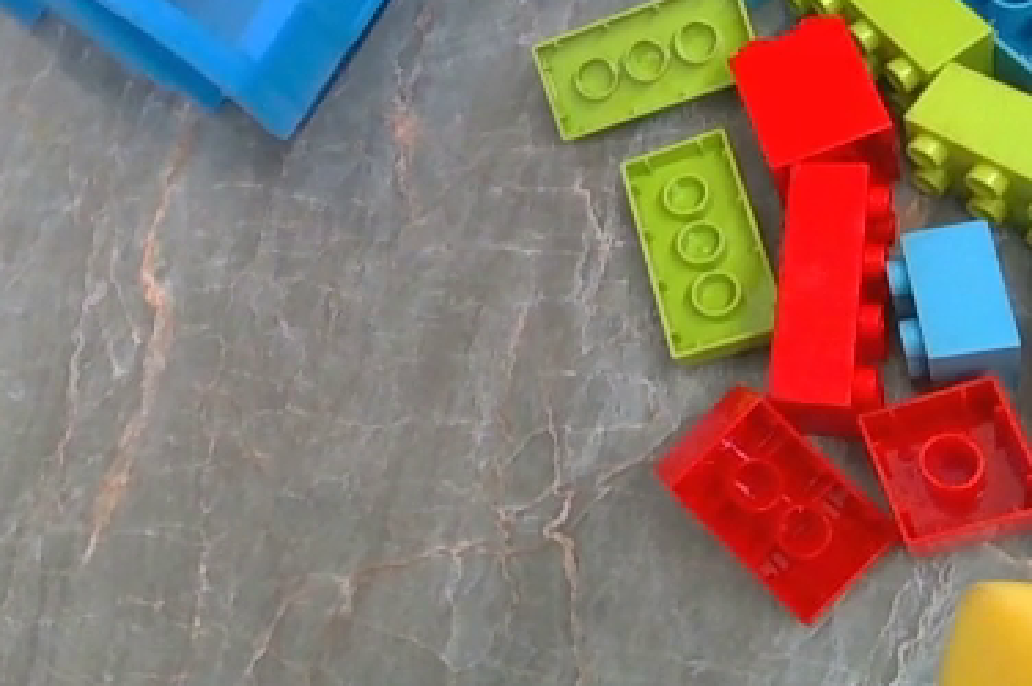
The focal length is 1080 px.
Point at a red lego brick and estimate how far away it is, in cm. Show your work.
Pixel: (805, 530)
Opposite edges: (696, 423), (853, 580)
Span in the image = sqrt((853 - 696)^2 + (580 - 423)^2) = 222 px
True span: about 5.1 cm
Distance = focal length * true span / span in the image = 1080 * 5.1 / 222 = 24.8 cm
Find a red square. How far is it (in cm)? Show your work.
Pixel: (951, 454)
Opposite edges: (889, 490), (1027, 445)
Span in the image = sqrt((1027 - 889)^2 + (490 - 445)^2) = 145 px
True span: about 3.1 cm
Distance = focal length * true span / span in the image = 1080 * 3.1 / 145 = 23.1 cm
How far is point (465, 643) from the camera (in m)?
0.30
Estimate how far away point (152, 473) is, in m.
0.37
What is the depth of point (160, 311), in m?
0.40
